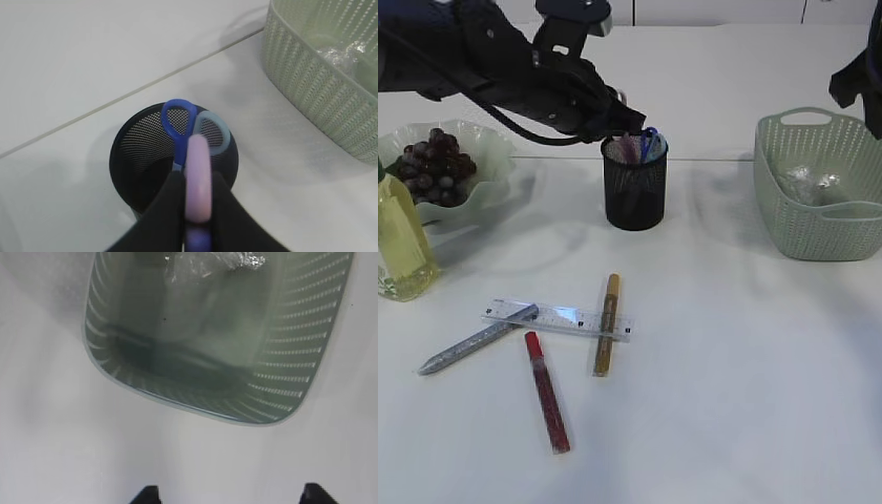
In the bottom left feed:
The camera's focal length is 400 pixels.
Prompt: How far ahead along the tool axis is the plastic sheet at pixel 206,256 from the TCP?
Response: 0.224 m

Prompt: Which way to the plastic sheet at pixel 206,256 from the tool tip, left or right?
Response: left

